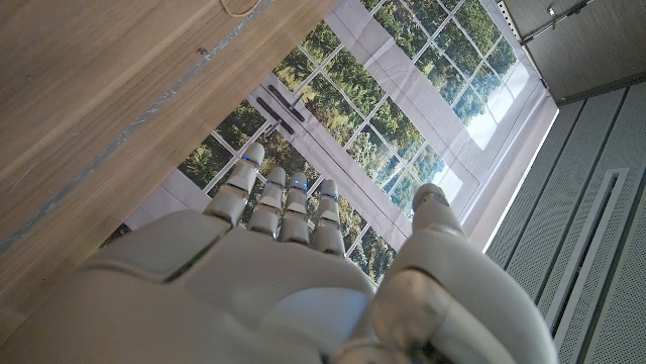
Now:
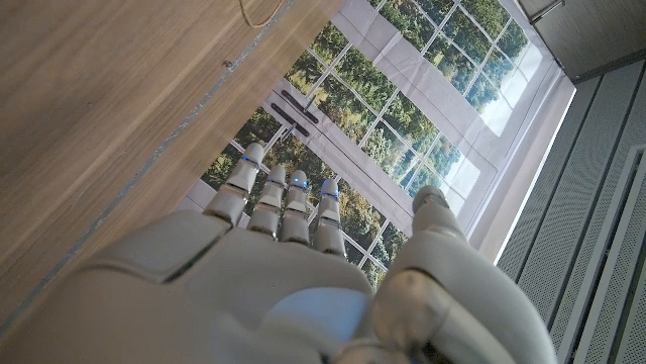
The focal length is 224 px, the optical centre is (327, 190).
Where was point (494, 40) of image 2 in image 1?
[484, 56]
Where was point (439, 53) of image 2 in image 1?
[430, 62]
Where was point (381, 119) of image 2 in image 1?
[368, 123]
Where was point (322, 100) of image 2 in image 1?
[310, 99]
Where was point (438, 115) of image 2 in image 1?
[425, 124]
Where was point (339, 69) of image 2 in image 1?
[329, 69]
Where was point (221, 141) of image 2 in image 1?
[201, 131]
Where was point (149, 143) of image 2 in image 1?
[111, 126]
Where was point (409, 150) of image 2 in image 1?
[394, 156]
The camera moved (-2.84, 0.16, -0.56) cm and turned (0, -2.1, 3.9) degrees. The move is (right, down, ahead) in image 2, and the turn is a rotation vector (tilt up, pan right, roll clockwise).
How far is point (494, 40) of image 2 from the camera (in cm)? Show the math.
In image 1: (484, 56)
Lens distortion: small, but non-square pixels can throw off triangulation
Depth by eye ≈ 83.7 cm
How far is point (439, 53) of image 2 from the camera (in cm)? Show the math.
In image 1: (430, 62)
Lens distortion: small, but non-square pixels can throw off triangulation
Depth by eye ≈ 77.6 cm
